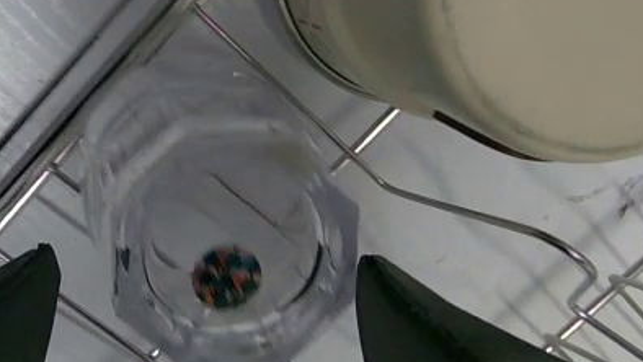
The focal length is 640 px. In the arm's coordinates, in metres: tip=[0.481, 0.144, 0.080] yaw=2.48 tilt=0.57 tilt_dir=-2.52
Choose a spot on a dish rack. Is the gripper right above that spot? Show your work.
Dish rack: at (612, 266)
Spot straight below the gripper: (179, 177)
Error right in the picture ~ 0.170 m
Error up in the picture ~ -0.044 m
Picture right, in the arm's axes = (cos(yaw), sin(yaw)) = (cos(2.48), sin(2.48)) = (-0.789, 0.614)
Picture up, in the arm's axes = (-sin(yaw), cos(yaw)) = (-0.614, -0.789)
Move = error right * picture right + error up * picture up = 0.170 * (-0.789, 0.614) + (-0.044) * (-0.614, -0.789) = (-0.107, 0.139) m
Goal = tip + move = (0.481, 0.144) + (-0.107, 0.139) = (0.374, 0.283) m
Distance to move = sqrt((-0.107)**2 + 0.139**2) = 0.175 m
Lined up (within 0.02 m)? 0.175 >= 0.02, so no
